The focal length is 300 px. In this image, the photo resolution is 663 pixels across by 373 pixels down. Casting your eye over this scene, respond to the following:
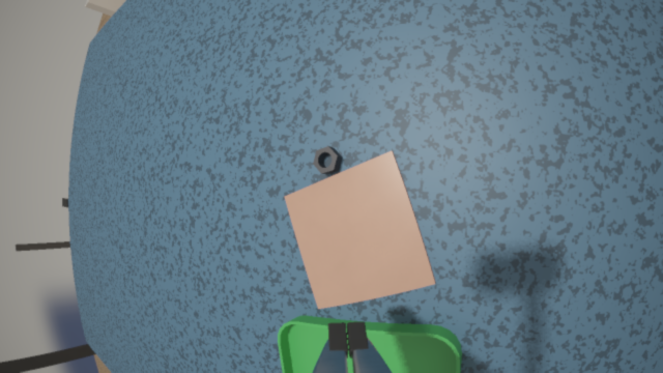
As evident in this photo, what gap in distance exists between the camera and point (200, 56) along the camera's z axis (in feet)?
1.087

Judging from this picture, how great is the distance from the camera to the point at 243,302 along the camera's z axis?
0.282m

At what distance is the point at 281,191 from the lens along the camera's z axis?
0.261 metres

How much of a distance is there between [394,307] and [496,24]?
0.231m

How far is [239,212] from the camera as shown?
285 millimetres

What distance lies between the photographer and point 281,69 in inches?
10.51

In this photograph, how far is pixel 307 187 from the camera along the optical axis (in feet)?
0.803

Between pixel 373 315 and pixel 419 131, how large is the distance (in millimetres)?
146

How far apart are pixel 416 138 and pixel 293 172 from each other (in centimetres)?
10.9

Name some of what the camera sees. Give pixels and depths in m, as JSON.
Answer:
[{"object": "nut", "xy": [321, 158], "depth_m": 0.237}, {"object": "tile", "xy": [359, 234], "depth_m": 0.222}]

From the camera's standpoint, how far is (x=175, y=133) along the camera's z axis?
346 millimetres

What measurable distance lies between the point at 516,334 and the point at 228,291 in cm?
27.4

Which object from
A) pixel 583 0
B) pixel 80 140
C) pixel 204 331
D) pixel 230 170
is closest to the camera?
pixel 583 0

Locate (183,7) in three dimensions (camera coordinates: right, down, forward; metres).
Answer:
(-0.232, -0.281, 0.368)

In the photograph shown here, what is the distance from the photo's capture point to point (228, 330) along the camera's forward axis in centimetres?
29.4

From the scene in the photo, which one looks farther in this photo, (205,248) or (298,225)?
(205,248)

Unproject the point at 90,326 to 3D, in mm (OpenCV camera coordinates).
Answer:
(-690, 402, 585)

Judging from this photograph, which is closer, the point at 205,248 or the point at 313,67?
the point at 313,67
